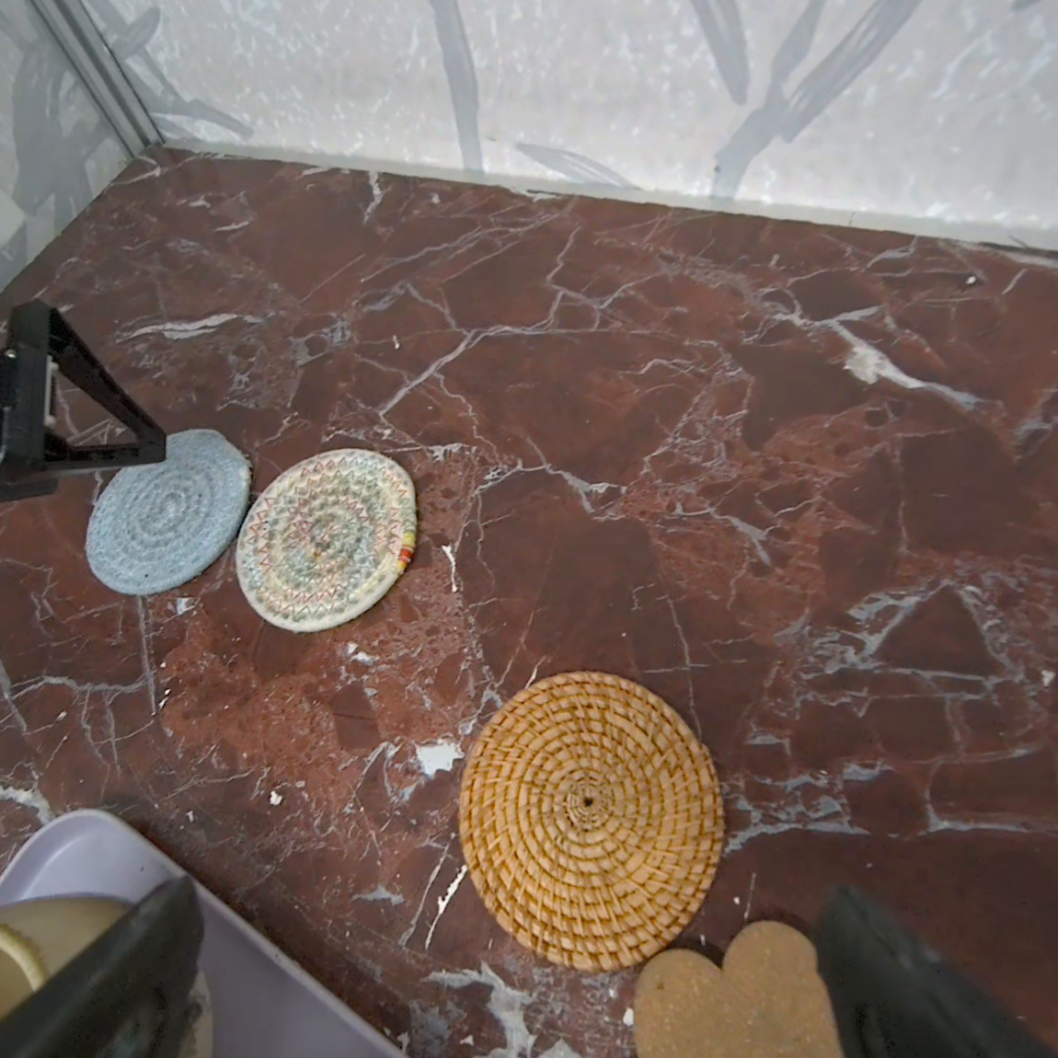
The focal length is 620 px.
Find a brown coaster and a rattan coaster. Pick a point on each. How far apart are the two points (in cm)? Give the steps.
Brown coaster: pixel (733, 1029), depth ~ 21.4 cm
Rattan coaster: pixel (592, 807), depth ~ 25.6 cm
Offset across the image ~ 7.0 cm
Depth offset = 25.6 - 21.4 = 4.2 cm
Distance = sqrt(offset across the image**2 + depth offset**2) = sqrt(7.0**2 + 4.2**2) = 8.2 cm
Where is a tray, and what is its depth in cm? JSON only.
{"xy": [297, 1052], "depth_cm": 23.7}
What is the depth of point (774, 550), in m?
0.295
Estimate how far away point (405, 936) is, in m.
0.252
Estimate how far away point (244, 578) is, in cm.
34.0
